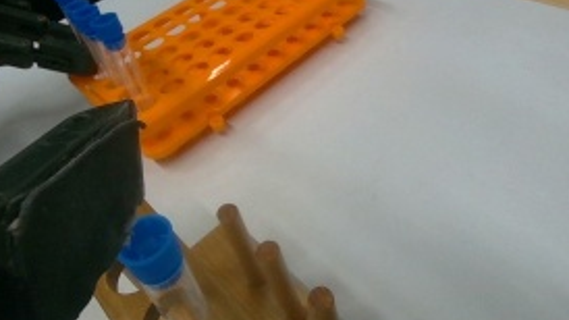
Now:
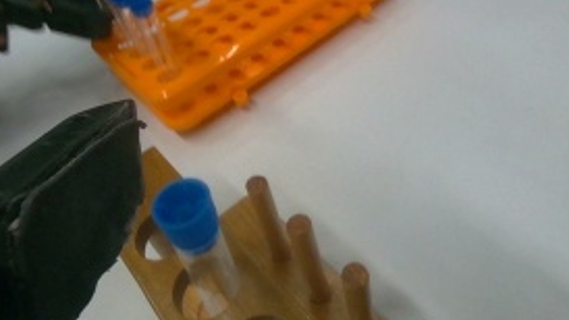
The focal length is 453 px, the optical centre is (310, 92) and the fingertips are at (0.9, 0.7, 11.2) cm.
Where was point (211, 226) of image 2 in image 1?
[175, 259]
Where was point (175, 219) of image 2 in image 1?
[139, 255]
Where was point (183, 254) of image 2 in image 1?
[150, 289]
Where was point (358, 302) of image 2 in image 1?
out of view
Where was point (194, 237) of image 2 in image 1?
[159, 272]
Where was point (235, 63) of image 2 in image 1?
[211, 89]
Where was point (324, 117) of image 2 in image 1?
[300, 139]
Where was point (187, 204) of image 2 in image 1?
[152, 239]
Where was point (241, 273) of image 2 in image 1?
[210, 302]
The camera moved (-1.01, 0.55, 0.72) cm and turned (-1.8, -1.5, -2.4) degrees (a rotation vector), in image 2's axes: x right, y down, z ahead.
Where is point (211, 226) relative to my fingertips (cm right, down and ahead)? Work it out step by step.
In image 1: (175, 259)
Lens distortion: small
Without the rotation = (175, 259) rotated by (1.8, 1.5, 2.4) degrees = (183, 236)
Disparity in x = 183 - 211 = -28 px
Pixels from centre = 183 - 310 = -127 px
Depth = (focal length * move right - pixels from centre * move ahead) / disparity = (453 * (-1.01) - (-127) * 0.72) / (-28) = (-457.53 - (-91.44)) / (-28) = -366.09 / (-28) = 13.1 cm
Right of the camera = (x - centre x) * depth / focal length = (211 - 310) * 13.1 / 453 = -2.9 cm
Down from the camera = (y - centre y) * depth / focal length = (226 - 92) * 13.1 / 453 = 3.9 cm
Offset = (right, down, depth) - fingertips = (-2.9, 3.9, 13.1) - (0.9, 0.7, 11.2) = (-3.8, 3.2, 1.9) cm
If I closed now, would that point be between the fingertips? no
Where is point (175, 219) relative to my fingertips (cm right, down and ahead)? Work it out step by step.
In image 1: (139, 255)
Lens distortion: small
Without the rotation = (139, 255) rotated by (1.8, 1.5, 2.4) degrees = (148, 231)
Disparity in x = 148 - 175 = -27 px
Pixels from centre = 148 - 310 = -162 px
Depth = (focal length * move right - pixels from centre * move ahead) / disparity = (453 * (-1.01) - (-162) * 0.72) / (-27) = (-457.53 - (-116.64)) / (-27) = -340.89 / (-27) = 12.6 cm
Right of the camera = (x - centre x) * depth / focal length = (175 - 310) * 12.6 / 453 = -3.8 cm
Down from the camera = (y - centre y) * depth / focal length = (219 - 92) * 12.6 / 453 = 3.5 cm
Offset = (right, down, depth) - fingertips = (-3.8, 3.5, 12.6) - (0.9, 0.7, 11.2) = (-4.7, 2.8, 1.4) cm
If I closed now, would that point be between the fingertips? no
